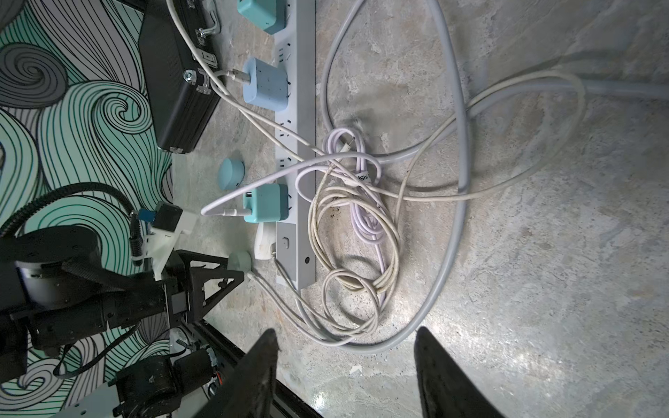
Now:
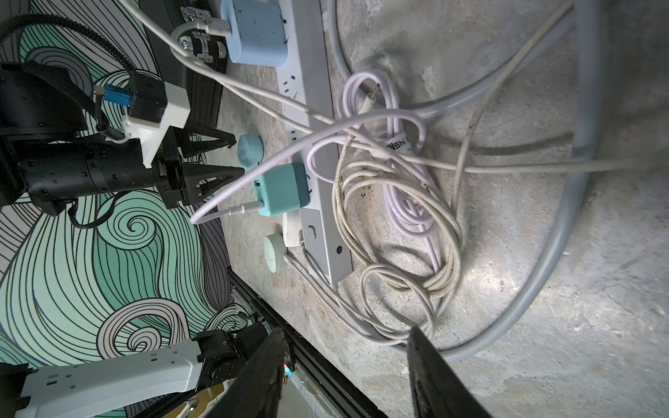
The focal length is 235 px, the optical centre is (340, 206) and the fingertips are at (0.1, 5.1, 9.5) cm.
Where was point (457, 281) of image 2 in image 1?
[396, 279]
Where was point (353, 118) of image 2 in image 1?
[336, 154]
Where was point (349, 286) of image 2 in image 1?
[310, 296]
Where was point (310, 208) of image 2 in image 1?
[287, 222]
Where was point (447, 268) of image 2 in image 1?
[390, 267]
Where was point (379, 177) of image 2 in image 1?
[348, 197]
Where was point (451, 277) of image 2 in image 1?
[393, 275]
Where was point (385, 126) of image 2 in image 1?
[354, 166]
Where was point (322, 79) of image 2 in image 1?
[311, 126]
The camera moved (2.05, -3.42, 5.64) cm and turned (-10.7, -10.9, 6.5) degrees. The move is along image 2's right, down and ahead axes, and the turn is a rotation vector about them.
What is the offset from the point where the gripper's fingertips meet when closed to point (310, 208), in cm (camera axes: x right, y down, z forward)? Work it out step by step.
Same point in image 1: (287, 222)
Lens distortion: small
Corrected for the turn = (287, 222) rotated by (10.7, 10.9, -6.5) degrees = (332, 181)
Disparity in y = 181 − 208 = -27 px
Pixels from centre = 181 − 206 = -25 px
Depth = (focal length × move down − pixels from centre × move ahead) ÷ disparity = (235 × (-3.42) − (-25) × 5.64) ÷ (-27) = (-803.7 − (-141)) ÷ (-27) = -662.7 ÷ (-27) = 24.5 cm
Right of the camera = (x − centre x) × depth ÷ focal length = (310 − 340) × 24.5 ÷ 235 = -3.1 cm
Down from the camera = (y − centre y) × depth ÷ focal length = (208 − 206) × 24.5 ÷ 235 = 0.2 cm
Offset = (right, down, depth) − fingertips = (-3.1, 0.2, 24.5) − (0.1, 5.1, 9.5) = (-3.2, -4.9, 15.0) cm
Is that point where the fingertips would close? no
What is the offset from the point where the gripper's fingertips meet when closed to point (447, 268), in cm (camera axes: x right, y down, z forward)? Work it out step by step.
Same point in image 1: (390, 267)
Lens distortion: small
Corrected for the turn = (390, 267) rotated by (10.7, 10.9, -6.5) degrees = (442, 215)
Disparity in y = 215 − 268 = -53 px
Pixels from centre = 215 − 206 = 9 px
Depth = (focal length × move down − pixels from centre × move ahead) ÷ disparity = (235 × (-3.42) − 9 × 5.64) ÷ (-53) = (-803.7 − 50.76) ÷ (-53) = -854.46 ÷ (-53) = 16.1 cm
Right of the camera ≈ 7.4 cm
Down from the camera ≈ 3.9 cm
Offset = (right, down, depth) − fingertips = (7.4, 3.9, 16.1) − (0.1, 5.1, 9.5) = (7.3, -1.2, 6.6) cm
Is that point where the fingertips would close? no
